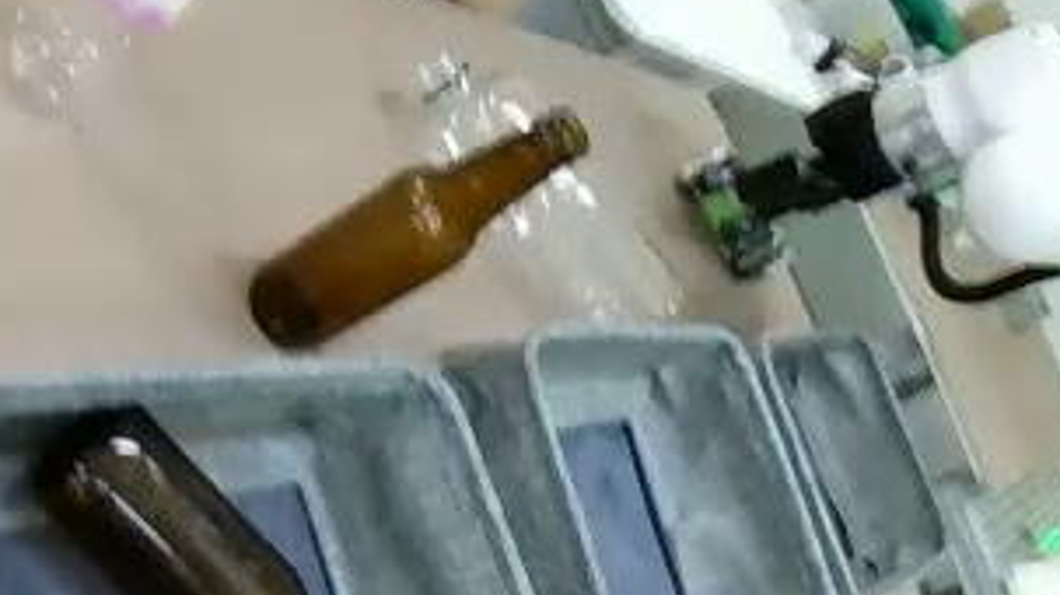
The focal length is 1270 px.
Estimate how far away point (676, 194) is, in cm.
112.9
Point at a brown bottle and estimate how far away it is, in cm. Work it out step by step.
Location: (421, 218)
Edge pixels: (390, 178), (447, 266)
Size in the image = sqrt((447 - 390)**2 + (266 - 178)**2) = 105 px
Real size ~ 4.8 cm
Distance from the camera = focal length * real size / size in the image = 1270 * 4.8 / 105 = 58.1 cm
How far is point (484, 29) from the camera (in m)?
0.98
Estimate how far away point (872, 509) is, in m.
1.09
